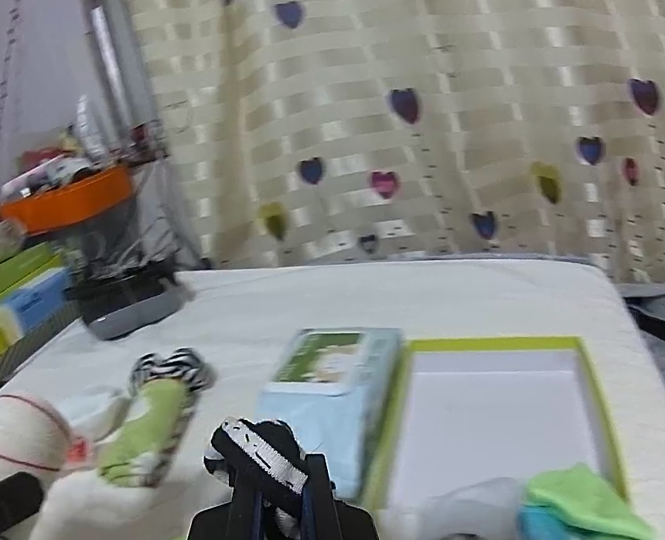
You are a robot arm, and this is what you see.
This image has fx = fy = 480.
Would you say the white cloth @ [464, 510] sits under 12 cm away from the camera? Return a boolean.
false
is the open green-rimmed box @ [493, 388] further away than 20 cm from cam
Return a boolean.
true
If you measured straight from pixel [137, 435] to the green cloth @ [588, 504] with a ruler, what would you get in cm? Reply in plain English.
A straight line from pixel [137, 435] to the green cloth @ [588, 504] would be 32.9 cm long.
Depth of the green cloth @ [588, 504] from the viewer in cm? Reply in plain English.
The green cloth @ [588, 504] is at a depth of 20.4 cm.
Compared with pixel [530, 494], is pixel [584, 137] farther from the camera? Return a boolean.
true
